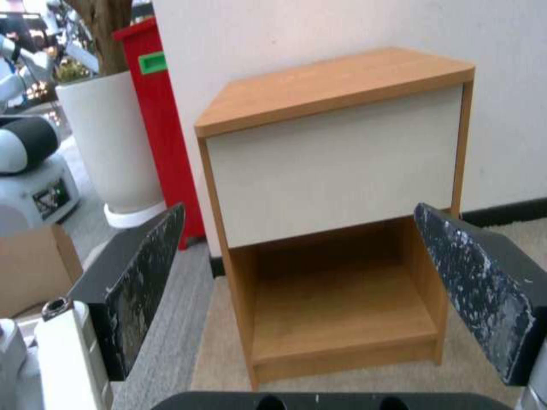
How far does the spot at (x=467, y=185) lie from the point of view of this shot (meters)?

0.783 m.

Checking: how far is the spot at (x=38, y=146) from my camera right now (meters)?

1.273 m.

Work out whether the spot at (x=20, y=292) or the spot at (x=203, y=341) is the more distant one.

The spot at (x=20, y=292).

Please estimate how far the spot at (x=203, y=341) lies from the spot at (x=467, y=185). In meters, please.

0.791 m.

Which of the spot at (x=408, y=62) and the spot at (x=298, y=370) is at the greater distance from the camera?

The spot at (x=298, y=370).

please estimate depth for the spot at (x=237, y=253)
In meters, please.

0.529 m.

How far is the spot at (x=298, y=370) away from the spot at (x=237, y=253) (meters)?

0.233 m.

